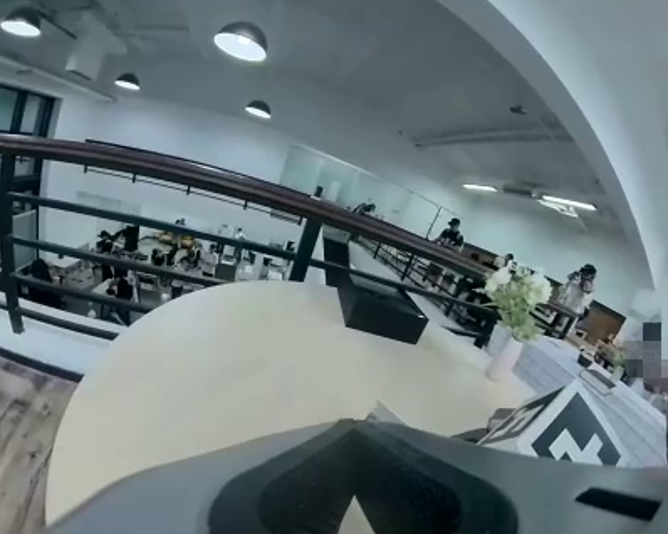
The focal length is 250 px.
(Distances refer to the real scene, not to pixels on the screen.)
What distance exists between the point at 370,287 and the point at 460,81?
431.5 centimetres

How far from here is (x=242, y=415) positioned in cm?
26.1

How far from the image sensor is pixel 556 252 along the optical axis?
491.4 cm

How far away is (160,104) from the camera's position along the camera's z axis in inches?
187.53

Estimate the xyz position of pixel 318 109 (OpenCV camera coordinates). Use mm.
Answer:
(-401, -3677, 5546)

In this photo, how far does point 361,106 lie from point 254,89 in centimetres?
246.2

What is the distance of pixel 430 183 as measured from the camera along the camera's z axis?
22.907 feet

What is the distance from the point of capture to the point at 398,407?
0.36 meters

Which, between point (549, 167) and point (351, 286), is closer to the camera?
point (351, 286)

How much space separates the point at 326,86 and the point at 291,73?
84.4 centimetres

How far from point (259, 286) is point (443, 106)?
5213mm

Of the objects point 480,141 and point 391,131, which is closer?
point 480,141

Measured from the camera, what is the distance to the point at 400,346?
56.2cm

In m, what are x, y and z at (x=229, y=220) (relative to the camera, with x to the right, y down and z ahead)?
(-2.836, -1.284, 6.680)

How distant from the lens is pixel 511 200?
6124mm

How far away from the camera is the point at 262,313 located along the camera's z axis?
1.666 feet

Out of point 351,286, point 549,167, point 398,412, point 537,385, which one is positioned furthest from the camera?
point 549,167

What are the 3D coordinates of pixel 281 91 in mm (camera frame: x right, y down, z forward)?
(-1206, -3944, 5167)

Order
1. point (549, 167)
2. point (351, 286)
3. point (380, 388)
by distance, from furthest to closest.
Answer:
1. point (549, 167)
2. point (351, 286)
3. point (380, 388)

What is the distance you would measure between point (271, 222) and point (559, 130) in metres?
6.66

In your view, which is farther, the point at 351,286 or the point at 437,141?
the point at 437,141

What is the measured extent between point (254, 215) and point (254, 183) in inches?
248.78

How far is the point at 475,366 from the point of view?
0.59 metres
